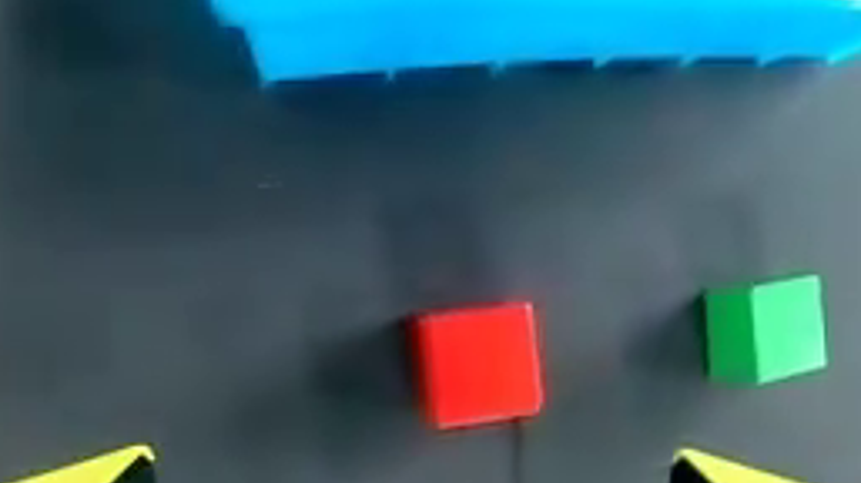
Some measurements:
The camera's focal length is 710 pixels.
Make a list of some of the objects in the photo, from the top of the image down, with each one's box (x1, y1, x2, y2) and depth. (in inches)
- green cube: [704, 275, 827, 386], 7.5 in
- red cube: [412, 302, 543, 429], 7.1 in

